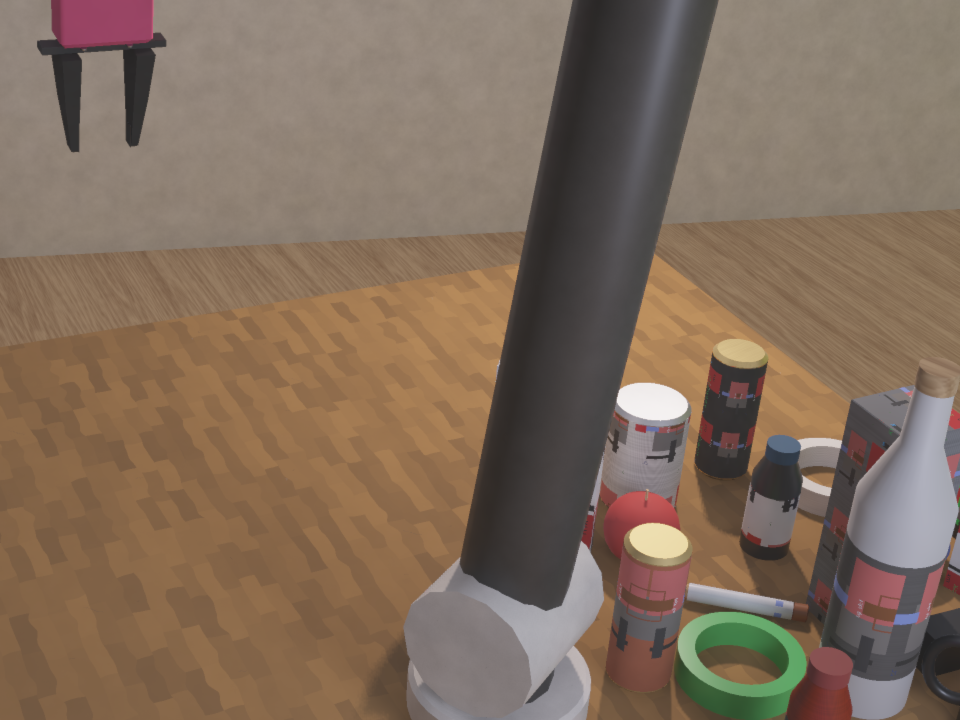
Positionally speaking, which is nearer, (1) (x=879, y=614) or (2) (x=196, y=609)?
(1) (x=879, y=614)

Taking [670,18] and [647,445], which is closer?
[670,18]

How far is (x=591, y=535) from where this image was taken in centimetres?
133.4

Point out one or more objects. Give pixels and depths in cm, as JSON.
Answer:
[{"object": "bottle", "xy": [772, 500], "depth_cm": 134.4}]

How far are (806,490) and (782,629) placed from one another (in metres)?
0.22

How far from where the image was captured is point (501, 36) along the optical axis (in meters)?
3.76

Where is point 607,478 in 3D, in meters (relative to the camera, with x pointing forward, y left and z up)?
(1.415, -0.119, -0.111)

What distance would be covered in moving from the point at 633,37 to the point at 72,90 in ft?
1.51

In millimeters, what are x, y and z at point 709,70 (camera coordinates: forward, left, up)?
(3956, -599, 756)

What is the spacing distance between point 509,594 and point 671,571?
0.14 m

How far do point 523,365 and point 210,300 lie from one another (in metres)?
2.68

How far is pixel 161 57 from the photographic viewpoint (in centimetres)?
355.8

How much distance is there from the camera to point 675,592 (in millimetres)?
1160

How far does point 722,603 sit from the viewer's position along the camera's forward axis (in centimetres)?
130.4

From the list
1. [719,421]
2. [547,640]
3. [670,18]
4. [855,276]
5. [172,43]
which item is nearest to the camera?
[670,18]

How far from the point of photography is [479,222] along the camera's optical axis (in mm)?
3999

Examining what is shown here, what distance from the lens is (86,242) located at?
373.7cm

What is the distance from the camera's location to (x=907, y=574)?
3.707 ft
